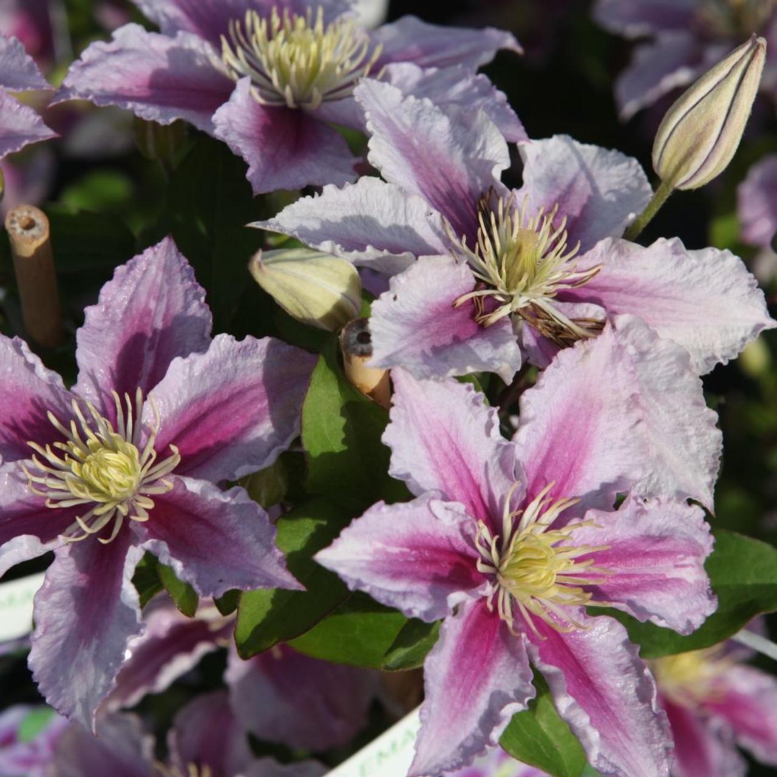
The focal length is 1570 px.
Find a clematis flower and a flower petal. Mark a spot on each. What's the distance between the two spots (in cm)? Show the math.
Clematis flower: pixel (510, 247), depth ≈ 37.5 cm
Flower petal: pixel (671, 418), depth ≈ 35.5 cm
Offset across the image ≈ 5.3 cm
Depth offset = 37.5 − 35.5 = 2.0 cm
Distance = √(offset across the image² + depth offset²) = √(5.3² + 2.0²) = 5.7 cm
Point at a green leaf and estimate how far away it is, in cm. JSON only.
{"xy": [346, 441], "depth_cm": 35.6}
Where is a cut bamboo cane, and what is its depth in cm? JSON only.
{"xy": [35, 275], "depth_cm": 40.3}
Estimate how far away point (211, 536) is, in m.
0.343
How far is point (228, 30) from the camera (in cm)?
44.1
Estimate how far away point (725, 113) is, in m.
0.373
